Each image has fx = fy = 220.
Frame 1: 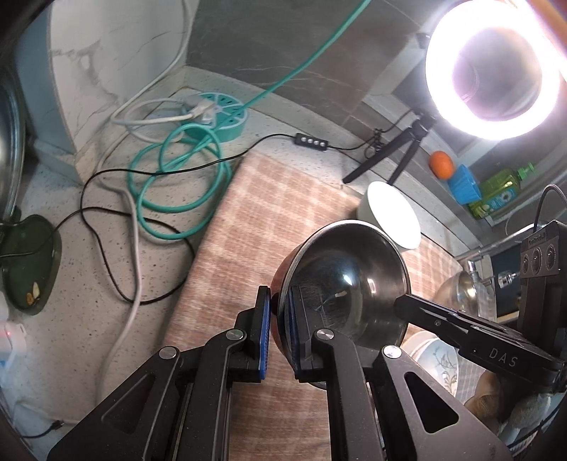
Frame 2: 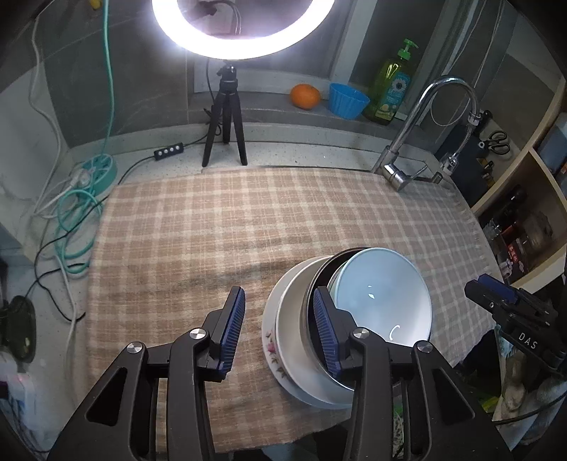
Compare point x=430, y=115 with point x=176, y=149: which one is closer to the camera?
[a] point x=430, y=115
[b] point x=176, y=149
b
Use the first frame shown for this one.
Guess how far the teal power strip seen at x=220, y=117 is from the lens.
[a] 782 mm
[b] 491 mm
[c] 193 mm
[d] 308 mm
d
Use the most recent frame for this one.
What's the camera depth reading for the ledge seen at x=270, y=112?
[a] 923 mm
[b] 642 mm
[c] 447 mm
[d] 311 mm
c
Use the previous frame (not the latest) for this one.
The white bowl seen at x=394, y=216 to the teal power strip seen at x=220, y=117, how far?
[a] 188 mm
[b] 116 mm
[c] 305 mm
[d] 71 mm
c
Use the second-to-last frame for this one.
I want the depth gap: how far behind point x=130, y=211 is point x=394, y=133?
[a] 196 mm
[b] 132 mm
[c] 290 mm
a
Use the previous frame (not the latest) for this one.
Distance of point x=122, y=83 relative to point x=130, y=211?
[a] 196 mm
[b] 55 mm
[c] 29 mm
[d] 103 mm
a
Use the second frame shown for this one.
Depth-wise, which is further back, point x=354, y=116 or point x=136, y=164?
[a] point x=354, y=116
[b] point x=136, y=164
a
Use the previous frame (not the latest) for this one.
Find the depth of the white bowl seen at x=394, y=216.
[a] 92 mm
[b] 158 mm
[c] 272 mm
c
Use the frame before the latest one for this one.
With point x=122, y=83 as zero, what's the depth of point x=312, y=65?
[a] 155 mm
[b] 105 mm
b
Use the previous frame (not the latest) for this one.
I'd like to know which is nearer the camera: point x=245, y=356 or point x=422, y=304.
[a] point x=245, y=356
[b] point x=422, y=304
a
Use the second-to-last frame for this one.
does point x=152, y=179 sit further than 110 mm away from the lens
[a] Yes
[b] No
a
